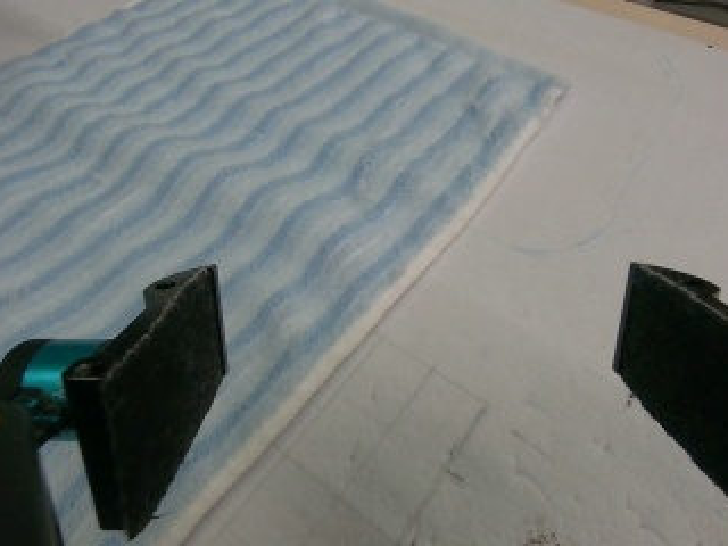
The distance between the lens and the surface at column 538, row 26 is 29.0cm.
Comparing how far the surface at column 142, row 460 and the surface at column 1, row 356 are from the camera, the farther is the surface at column 1, row 356.
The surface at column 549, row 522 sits 12.9cm from the camera.
